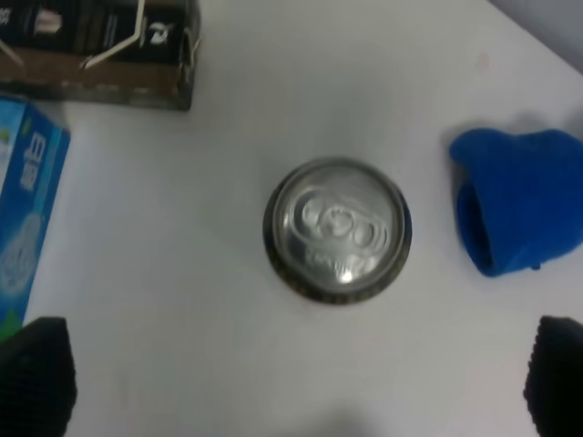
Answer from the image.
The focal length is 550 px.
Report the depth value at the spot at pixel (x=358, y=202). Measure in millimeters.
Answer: About 223 mm from the camera.
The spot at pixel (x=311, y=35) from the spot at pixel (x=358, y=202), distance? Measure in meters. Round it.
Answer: Close to 0.17 m.
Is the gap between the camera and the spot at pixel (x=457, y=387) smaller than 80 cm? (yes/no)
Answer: yes
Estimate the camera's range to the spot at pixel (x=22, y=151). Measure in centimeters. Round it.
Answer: Somewhere near 29 cm.
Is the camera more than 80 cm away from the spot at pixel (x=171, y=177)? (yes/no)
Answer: no
